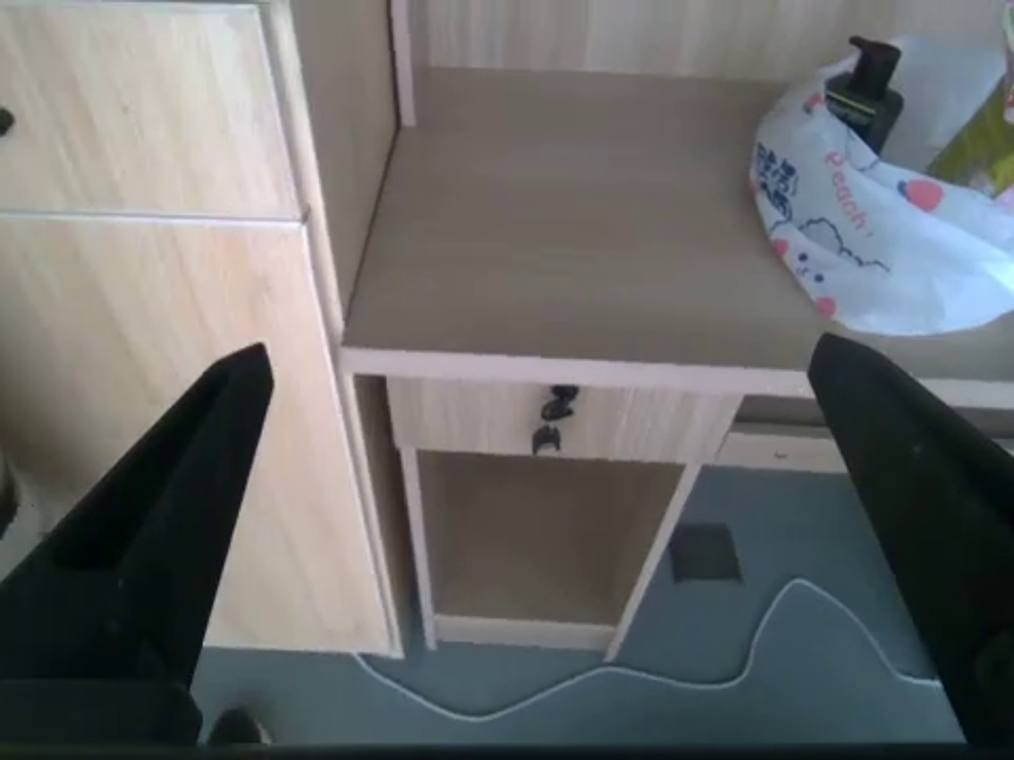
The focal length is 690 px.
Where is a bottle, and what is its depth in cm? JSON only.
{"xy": [865, 102], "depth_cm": 56.0}
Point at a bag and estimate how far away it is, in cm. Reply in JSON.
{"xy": [917, 260], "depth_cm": 47.8}
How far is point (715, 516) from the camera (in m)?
1.133
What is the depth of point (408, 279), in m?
0.543
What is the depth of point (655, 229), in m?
0.589
